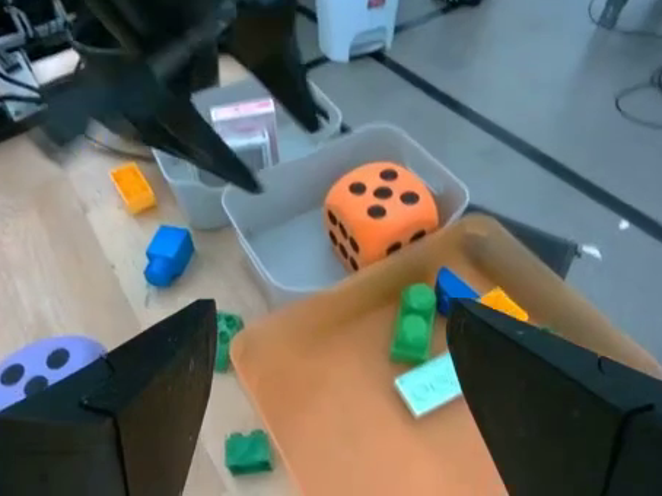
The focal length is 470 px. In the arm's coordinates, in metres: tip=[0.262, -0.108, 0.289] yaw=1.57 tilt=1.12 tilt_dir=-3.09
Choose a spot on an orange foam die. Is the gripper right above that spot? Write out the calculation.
Orange foam die: pixel (382, 210)
Going straight down, the gripper lands: below the picture
Gap right in the picture: about 0.052 m
Gap up in the picture: about 0.234 m
Picture right, in the arm's axes = (cos(yaw), sin(yaw)) = (cos(1.57), sin(1.57)) = (0.001, 1.000)
Picture up, in the arm's axes = (-sin(yaw), cos(yaw)) = (-1.000, 0.001)
Move = gap right * picture right + gap up * picture up = 0.052 * (0.001, 1.000) + 0.234 * (-1.000, 0.001) = (-0.234, 0.052) m
Target = tip + move = (0.262, -0.108) + (-0.234, 0.052) = (0.028, -0.056) m
Distance to move = sqrt((-0.234)^2 + 0.052^2) = 0.240 m
Lined up (within 0.02 m)? 0.240 >= 0.02, so no
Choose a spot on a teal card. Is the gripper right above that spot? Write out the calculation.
Teal card: pixel (429, 387)
Going straight down, the gripper lands: below the picture
Gap right in the picture: about 0.075 m
Gap up in the picture: about 0.106 m
Picture right, in the arm's axes = (cos(yaw), sin(yaw)) = (cos(1.57), sin(1.57)) = (0.001, 1.000)
Picture up, in the arm's axes = (-sin(yaw), cos(yaw)) = (-1.000, 0.001)
Move = gap right * picture right + gap up * picture up = 0.075 * (0.001, 1.000) + 0.106 * (-1.000, 0.001) = (-0.106, 0.075) m
Target = tip + move = (0.262, -0.108) + (-0.106, 0.075) = (0.156, -0.033) m
Distance to move = sqrt((-0.106)^2 + 0.075^2) = 0.130 m
Lined up (within 0.02 m)? 0.130 >= 0.02, so no
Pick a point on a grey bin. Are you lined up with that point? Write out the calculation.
Grey bin: pixel (298, 256)
Going straight down, the gripper lands: below the picture
Gap right in the picture: about -0.028 m
Gap up in the picture: about 0.253 m
Picture right, in the arm's axes = (cos(yaw), sin(yaw)) = (cos(1.57), sin(1.57)) = (0.001, 1.000)
Picture up, in the arm's axes = (-sin(yaw), cos(yaw)) = (-1.000, 0.001)
Move = gap right * picture right + gap up * picture up = -0.028 * (0.001, 1.000) + 0.253 * (-1.000, 0.001) = (-0.253, -0.028) m
Target = tip + move = (0.262, -0.108) + (-0.253, -0.028) = (0.009, -0.136) m
Distance to move = sqrt((-0.253)^2 + (-0.028)^2) = 0.255 m
Lined up (within 0.02 m)? 0.255 >= 0.02, so no
